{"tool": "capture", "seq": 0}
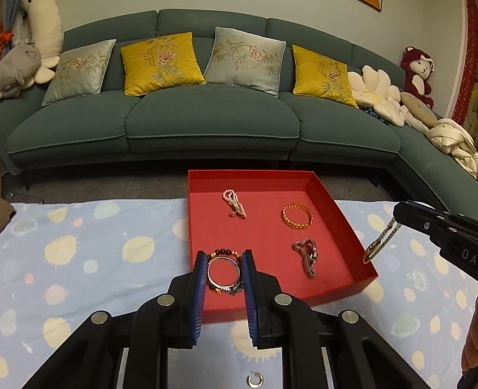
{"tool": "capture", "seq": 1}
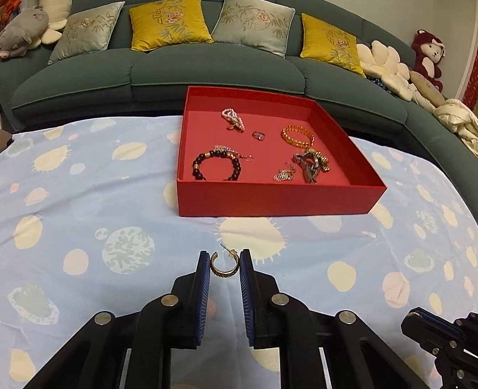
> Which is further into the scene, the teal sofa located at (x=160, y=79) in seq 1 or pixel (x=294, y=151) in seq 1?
the teal sofa located at (x=160, y=79) in seq 1
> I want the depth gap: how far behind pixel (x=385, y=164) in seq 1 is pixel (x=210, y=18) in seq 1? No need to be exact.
about 589 mm
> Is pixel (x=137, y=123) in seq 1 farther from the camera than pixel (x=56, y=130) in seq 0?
no
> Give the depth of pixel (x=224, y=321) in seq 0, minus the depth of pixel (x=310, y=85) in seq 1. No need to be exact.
-595 mm
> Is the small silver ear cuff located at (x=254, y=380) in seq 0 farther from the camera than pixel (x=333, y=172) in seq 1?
no
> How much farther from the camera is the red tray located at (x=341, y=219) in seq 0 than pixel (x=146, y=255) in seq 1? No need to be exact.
150 mm
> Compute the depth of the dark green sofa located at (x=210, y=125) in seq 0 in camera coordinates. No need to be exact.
about 792 mm
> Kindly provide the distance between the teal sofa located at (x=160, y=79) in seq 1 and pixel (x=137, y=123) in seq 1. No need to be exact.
about 507 mm
